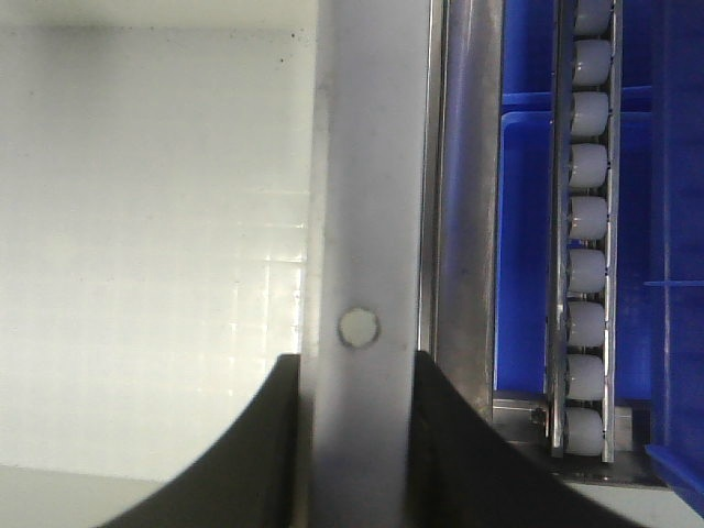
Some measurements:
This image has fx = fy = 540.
delta depth the spot at (613,477) vs the spot at (436,470)?
about 0.250 m
Tell me if the spot at (293,310) is nearer to the camera than 0.1 m. Return a boolean.
false
Find the distance between the spot at (656,391) and the camera.
about 0.343 m
The spot at (604,206) and the spot at (393,454): which one is nearer to the camera?
the spot at (393,454)
Check whether the distance from the camera to the spot at (226,281) is below 0.4 m. Return a boolean.
true
